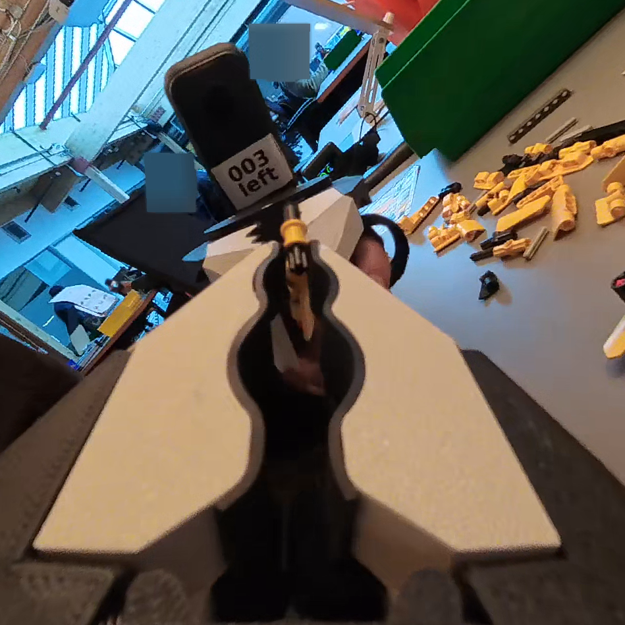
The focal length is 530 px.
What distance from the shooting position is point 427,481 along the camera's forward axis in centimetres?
7.3

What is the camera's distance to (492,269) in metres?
0.336

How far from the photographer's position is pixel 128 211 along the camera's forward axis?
1.300m

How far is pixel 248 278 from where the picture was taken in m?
0.115

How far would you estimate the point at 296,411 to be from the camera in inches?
13.02

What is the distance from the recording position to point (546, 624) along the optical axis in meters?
0.058

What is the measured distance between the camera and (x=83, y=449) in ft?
0.251

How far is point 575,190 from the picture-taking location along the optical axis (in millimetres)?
322
